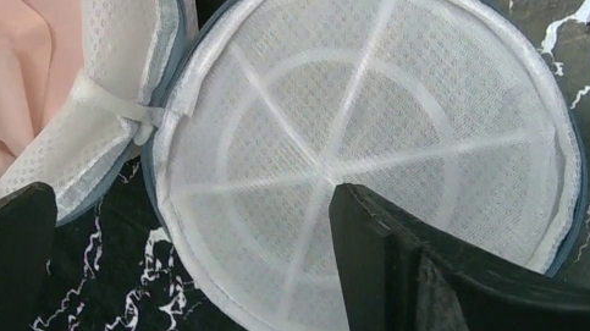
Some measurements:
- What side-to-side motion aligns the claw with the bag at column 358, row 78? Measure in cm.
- Right 6.0 cm.
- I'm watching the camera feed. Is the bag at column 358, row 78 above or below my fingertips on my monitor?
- Above.
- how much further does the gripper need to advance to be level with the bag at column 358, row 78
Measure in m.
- ~0.056 m.
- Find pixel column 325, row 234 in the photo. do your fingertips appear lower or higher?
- Higher.
